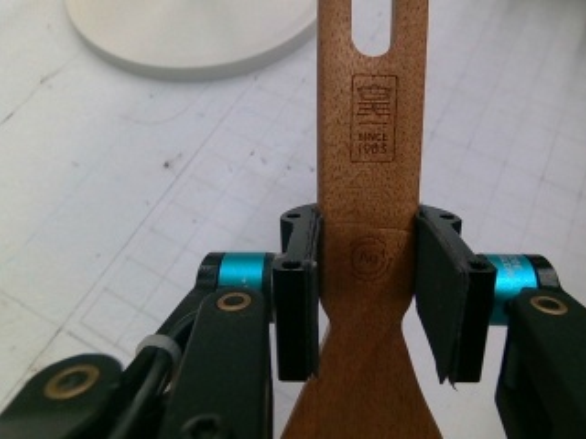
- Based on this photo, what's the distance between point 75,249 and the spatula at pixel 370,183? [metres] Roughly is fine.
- About 0.20m.
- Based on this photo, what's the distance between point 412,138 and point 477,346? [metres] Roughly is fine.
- About 0.05m.
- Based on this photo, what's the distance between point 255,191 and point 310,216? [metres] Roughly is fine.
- About 0.15m.
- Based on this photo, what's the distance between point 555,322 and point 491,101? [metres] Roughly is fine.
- About 0.24m.
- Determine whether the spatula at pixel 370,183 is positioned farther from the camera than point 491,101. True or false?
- False
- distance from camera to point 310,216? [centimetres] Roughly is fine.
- About 9cm.
